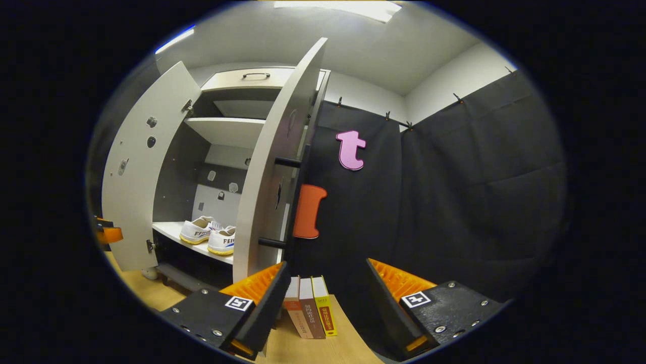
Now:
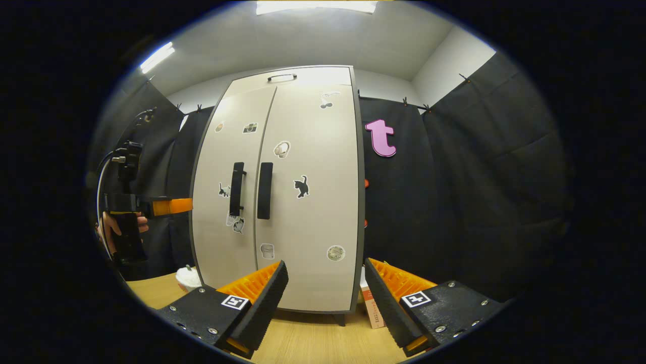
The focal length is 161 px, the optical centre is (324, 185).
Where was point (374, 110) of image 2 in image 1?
[351, 120]
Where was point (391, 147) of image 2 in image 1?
[359, 160]
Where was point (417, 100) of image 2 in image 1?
[403, 116]
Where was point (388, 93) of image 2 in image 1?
[373, 105]
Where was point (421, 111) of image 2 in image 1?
[402, 128]
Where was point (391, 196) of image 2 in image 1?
[346, 212]
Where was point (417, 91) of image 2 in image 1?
[407, 107]
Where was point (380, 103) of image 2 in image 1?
[360, 114]
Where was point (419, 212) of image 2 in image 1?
[374, 232]
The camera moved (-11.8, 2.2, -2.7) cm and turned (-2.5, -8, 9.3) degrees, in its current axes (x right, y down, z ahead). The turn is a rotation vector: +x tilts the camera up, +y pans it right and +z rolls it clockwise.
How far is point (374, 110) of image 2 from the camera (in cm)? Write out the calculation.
Match in image 1: (351, 120)
Lens distortion: too large to triangulate
Depth by eye ≈ 94.6 cm
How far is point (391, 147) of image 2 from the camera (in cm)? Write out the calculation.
Match in image 1: (359, 160)
Lens distortion: too large to triangulate
Depth by eye ≈ 87.2 cm
